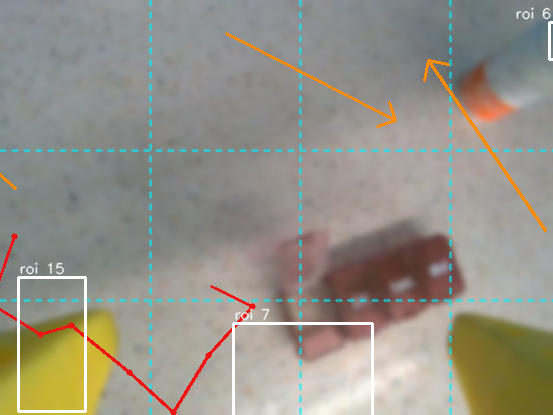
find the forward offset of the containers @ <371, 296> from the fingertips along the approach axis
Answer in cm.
~8 cm
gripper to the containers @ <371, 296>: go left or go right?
right
